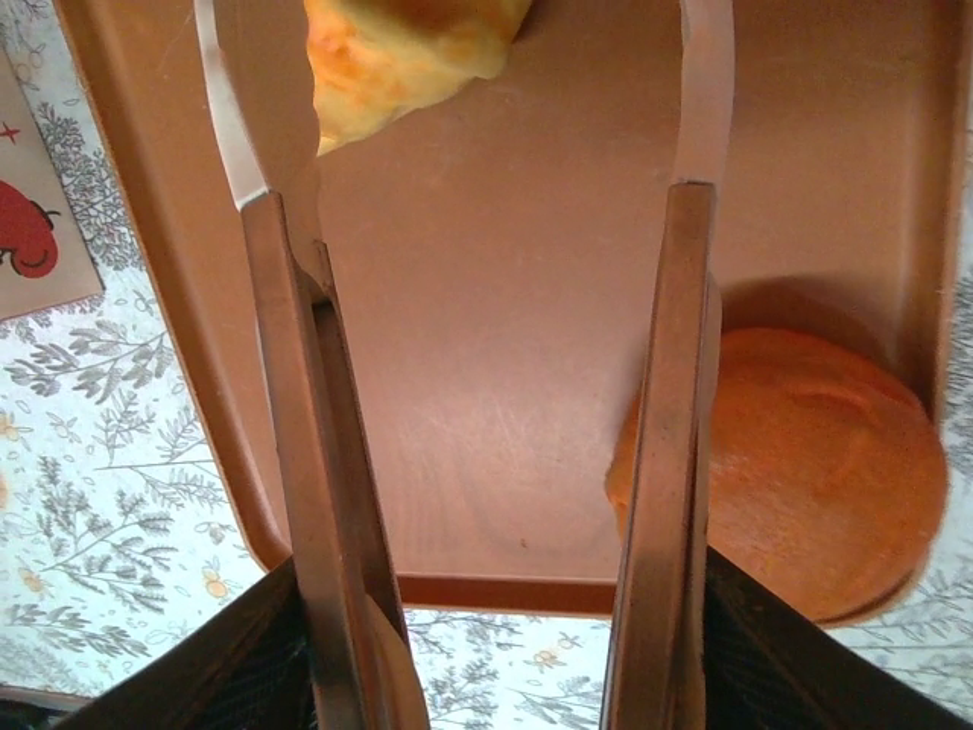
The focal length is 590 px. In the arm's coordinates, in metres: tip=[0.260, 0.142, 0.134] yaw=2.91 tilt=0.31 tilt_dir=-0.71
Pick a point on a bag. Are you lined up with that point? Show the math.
Bag: pixel (38, 213)
Going straight down, the gripper lands at: (593, 354)
Offset right in the image ≈ -0.219 m
Offset up in the image ≈ 0.050 m
Image right, in the arm's axes = (cos(yaw), sin(yaw)) = (cos(2.91), sin(2.91)) = (-0.973, 0.230)
Image up, in the arm's axes = (-sin(yaw), cos(yaw)) = (-0.230, -0.973)
Move = offset right · image right + offset up · image up = -0.219 · (-0.973, 0.230) + 0.050 · (-0.230, -0.973) = (0.202, -0.099) m
Target = tip + move = (0.260, 0.142) + (0.202, -0.099) = (0.462, 0.043) m
Length of the move = √(0.202² + (-0.099)²) = 0.225 m
Lined up (within 0.02 m)? 0.225 ≥ 0.02, so no
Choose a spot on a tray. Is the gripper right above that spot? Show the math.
Tray: pixel (502, 380)
Going straight down, the gripper lands at: (593, 354)
Offset right in the image ≈ -0.033 m
Offset up in the image ≈ -0.012 m
Image right, in the arm's axes = (cos(yaw), sin(yaw)) = (cos(2.91), sin(2.91)) = (-0.973, 0.230)
Image up, in the arm's axes = (-sin(yaw), cos(yaw)) = (-0.230, -0.973)
Move = offset right · image right + offset up · image up = -0.033 · (-0.973, 0.230) + (-0.012) · (-0.230, -0.973) = (0.035, 0.004) m
Target = tip + move = (0.260, 0.142) + (0.035, 0.004) = (0.295, 0.146) m
Length of the move = √(0.035² + 0.004²) = 0.035 m
Lined up (within 0.02 m)? 0.035 ≥ 0.02, so no
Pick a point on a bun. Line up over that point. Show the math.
Bun: pixel (821, 472)
Going straight down, the gripper lands at: (593, 354)
Offset right in the image ≈ 0.065 m
Offset up in the image ≈ -0.014 m
Image right, in the arm's axes = (cos(yaw), sin(yaw)) = (cos(2.91), sin(2.91)) = (-0.973, 0.230)
Image up, in the arm's axes = (-sin(yaw), cos(yaw)) = (-0.230, -0.973)
Move = offset right · image right + offset up · image up = 0.065 · (-0.973, 0.230) + (-0.014) · (-0.230, -0.973) = (-0.060, 0.029) m
Target = tip + move = (0.260, 0.142) + (-0.060, 0.029) = (0.200, 0.171) m
Length of the move = √((-0.060)² + 0.029²) = 0.067 m
Already lined up (within 0.02 m)? 0.067 ≥ 0.02, so no
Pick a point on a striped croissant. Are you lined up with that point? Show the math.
Striped croissant: pixel (403, 46)
Going straight down, the gripper lands at: (593, 354)
Offset right in the image ≈ -0.045 m
Offset up in the image ≈ 0.092 m
Image right, in the arm's axes = (cos(yaw), sin(yaw)) = (cos(2.91), sin(2.91)) = (-0.973, 0.230)
Image up, in the arm's axes = (-sin(yaw), cos(yaw)) = (-0.230, -0.973)
Move = offset right · image right + offset up · image up = -0.045 · (-0.973, 0.230) + 0.092 · (-0.230, -0.973) = (0.023, -0.100) m
Target = tip + move = (0.260, 0.142) + (0.023, -0.100) = (0.283, 0.042) m
Length of the move = √(0.023² + (-0.100)²) = 0.103 m
Lined up (within 0.02 m)? 0.103 ≥ 0.02, so no
